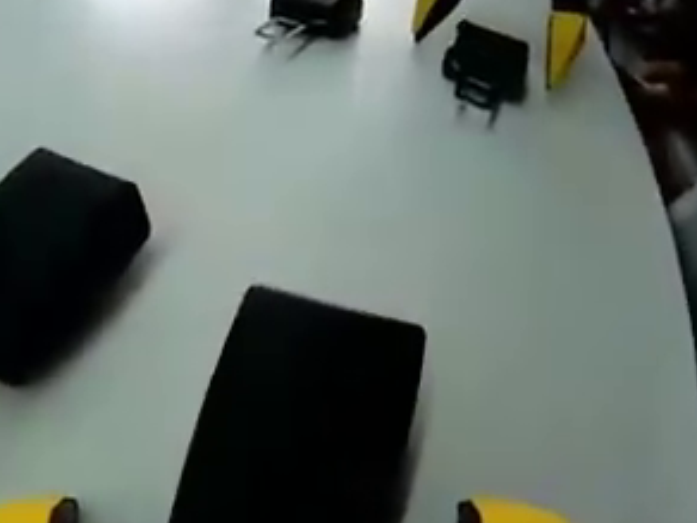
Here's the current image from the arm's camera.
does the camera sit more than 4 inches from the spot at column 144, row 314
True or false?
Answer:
True
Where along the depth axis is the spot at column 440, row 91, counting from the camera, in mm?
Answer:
I'd estimate 260 millimeters.
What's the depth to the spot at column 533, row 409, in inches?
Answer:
Close to 5.8 inches.
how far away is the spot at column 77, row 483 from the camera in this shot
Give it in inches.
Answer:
Around 4.4 inches.
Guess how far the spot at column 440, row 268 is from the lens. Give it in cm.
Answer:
About 17.9 centimeters from the camera.
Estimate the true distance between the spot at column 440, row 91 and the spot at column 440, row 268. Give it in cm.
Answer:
Straight line: 12.5 centimeters.
